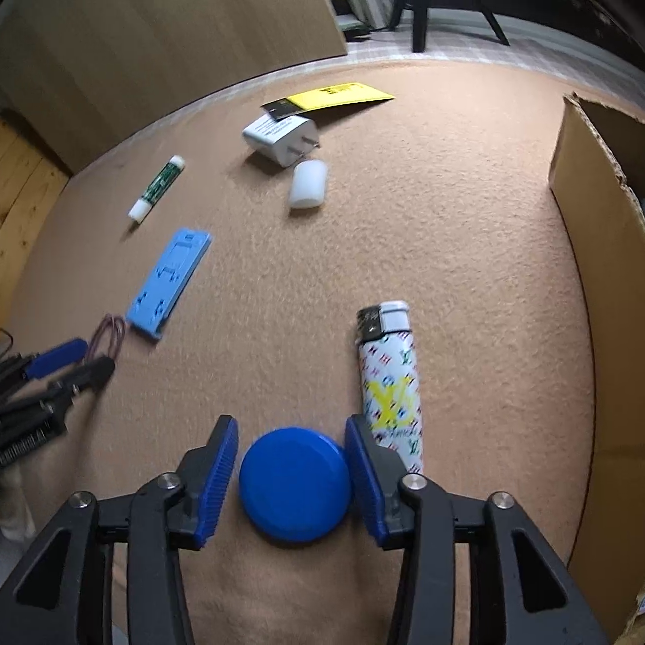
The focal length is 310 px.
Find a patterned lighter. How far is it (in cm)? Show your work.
Location: (389, 382)
Opposite edges: (360, 390), (419, 385)
Size in pixels = √((419 - 360)² + (390 - 385)²) = 59 px
Physical size ≈ 2.4 cm
Depth = focal length · physical size / size in pixels = 310 · 2.4 / 59 = 12.6 cm
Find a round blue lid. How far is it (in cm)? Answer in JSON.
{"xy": [295, 485], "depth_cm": 10.4}
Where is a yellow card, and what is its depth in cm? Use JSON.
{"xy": [338, 96], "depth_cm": 18.2}
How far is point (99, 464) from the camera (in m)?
0.18
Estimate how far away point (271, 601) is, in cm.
11.4
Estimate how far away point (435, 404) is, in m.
0.12
